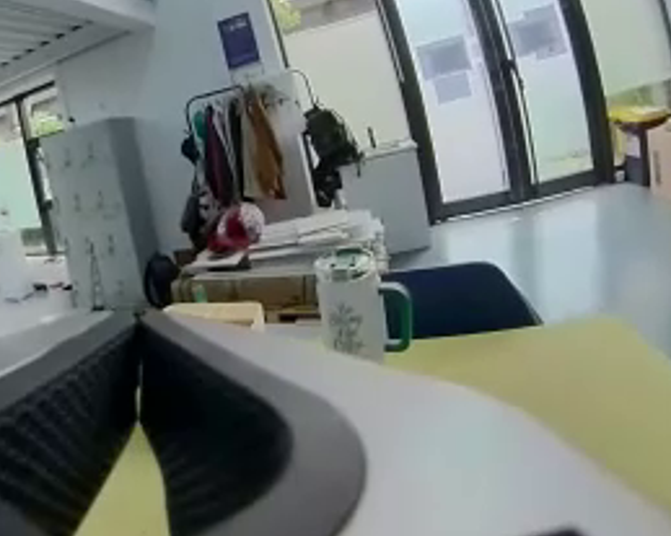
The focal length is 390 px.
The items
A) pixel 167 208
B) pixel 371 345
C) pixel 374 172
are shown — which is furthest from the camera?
pixel 167 208

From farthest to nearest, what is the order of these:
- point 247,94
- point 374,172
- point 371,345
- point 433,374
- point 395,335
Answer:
point 374,172 > point 247,94 > point 395,335 > point 433,374 > point 371,345

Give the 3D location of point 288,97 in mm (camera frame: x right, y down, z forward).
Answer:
(-281, -1247, 2797)

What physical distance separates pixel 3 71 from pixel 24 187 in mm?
1570

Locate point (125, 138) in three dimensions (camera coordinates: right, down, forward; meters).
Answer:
(-1.852, -1.123, 3.088)

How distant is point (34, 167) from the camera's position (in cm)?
367.5

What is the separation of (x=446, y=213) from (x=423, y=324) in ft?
9.492

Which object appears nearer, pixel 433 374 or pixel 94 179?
pixel 433 374

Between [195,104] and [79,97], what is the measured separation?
58.31 inches

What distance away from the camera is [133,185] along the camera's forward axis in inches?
126.44

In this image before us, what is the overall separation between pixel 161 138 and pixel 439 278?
3.144m

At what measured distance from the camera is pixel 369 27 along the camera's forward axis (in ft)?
10.221

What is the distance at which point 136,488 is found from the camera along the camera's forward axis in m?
0.531

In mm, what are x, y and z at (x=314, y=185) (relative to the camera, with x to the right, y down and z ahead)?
(-136, -606, 3015)

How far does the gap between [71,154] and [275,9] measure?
239.5 cm

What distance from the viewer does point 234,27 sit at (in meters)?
2.844

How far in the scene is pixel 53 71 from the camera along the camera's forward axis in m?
3.014

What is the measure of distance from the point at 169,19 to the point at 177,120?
97.0cm

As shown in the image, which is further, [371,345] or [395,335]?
[395,335]

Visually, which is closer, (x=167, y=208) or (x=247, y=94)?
(x=247, y=94)

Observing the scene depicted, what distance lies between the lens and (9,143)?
355.8 centimetres

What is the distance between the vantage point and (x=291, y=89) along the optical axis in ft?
9.160

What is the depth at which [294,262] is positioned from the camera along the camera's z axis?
94.23 inches
